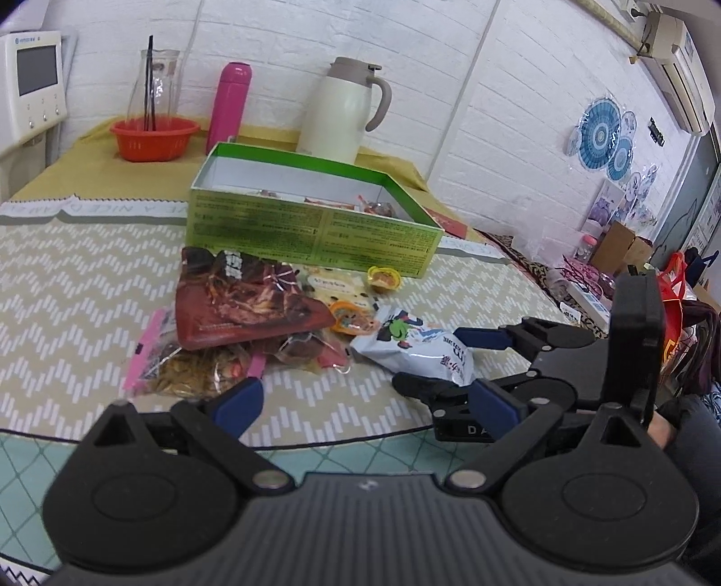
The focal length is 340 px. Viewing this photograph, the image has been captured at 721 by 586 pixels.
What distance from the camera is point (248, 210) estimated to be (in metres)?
0.296

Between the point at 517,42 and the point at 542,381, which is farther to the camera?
the point at 517,42

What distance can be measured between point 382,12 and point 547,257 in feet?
2.788

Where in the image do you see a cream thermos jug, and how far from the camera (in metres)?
[344,111], 0.589 metres

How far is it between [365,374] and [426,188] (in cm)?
68.9

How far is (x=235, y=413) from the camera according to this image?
0.355 ft

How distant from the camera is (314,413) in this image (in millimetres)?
212

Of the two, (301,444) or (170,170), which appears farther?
(170,170)

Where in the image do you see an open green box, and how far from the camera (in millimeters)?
(311, 235), 333 millimeters

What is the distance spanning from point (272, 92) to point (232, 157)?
0.296 metres

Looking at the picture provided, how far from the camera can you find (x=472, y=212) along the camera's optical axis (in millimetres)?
1014

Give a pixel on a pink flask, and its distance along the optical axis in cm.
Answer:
(230, 104), 52.4 cm

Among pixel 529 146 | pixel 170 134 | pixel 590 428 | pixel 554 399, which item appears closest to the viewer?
pixel 590 428

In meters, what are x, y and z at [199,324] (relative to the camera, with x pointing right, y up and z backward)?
(-0.104, -0.015, -0.184)

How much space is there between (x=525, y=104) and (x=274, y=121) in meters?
0.728

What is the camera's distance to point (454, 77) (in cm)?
71.3

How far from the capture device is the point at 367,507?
2.04 inches

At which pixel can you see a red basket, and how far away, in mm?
[153,138], 430 mm

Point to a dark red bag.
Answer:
[243, 302]

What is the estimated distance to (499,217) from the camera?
1.065 meters

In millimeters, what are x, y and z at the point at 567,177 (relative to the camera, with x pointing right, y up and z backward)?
(741, 459, -1054)

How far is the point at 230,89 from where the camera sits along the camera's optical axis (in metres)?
0.504
